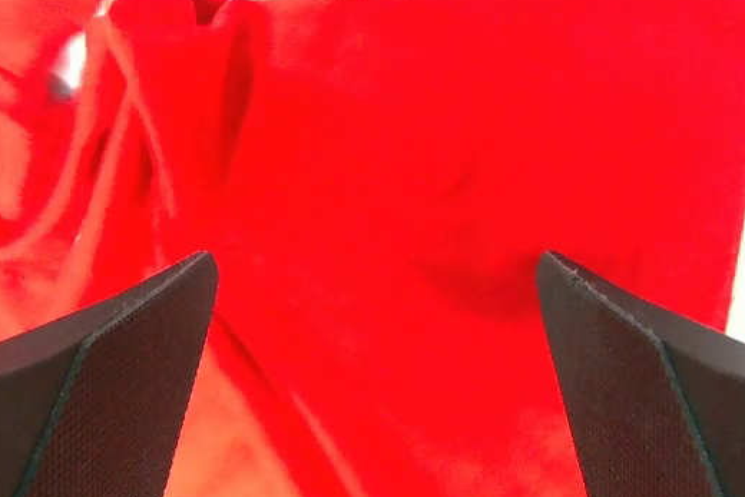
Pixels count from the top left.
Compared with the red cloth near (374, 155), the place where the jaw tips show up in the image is lower.
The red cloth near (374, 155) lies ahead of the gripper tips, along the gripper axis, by 2.7cm.
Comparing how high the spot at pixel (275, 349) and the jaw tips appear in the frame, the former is lower.
